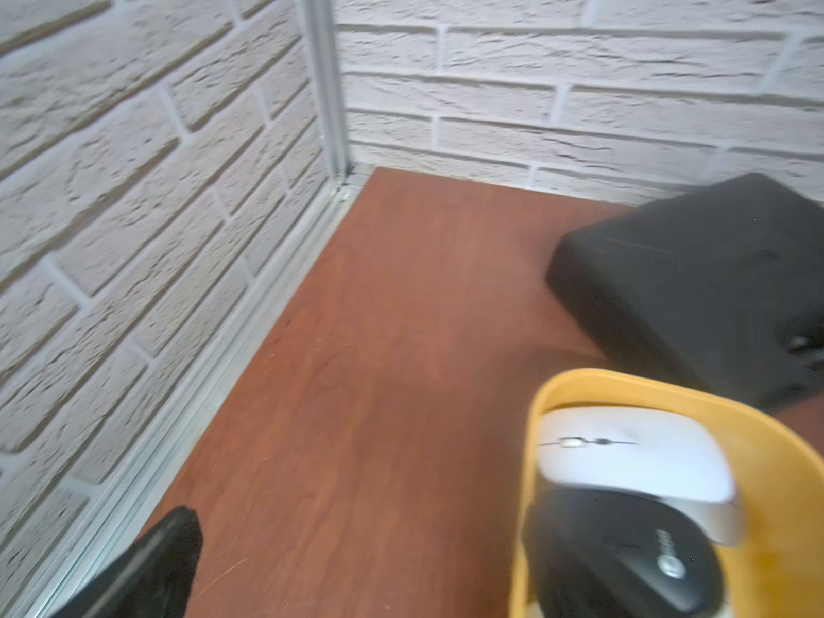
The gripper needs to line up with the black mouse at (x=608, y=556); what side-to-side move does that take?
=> I'd say 0.049 m to the right.
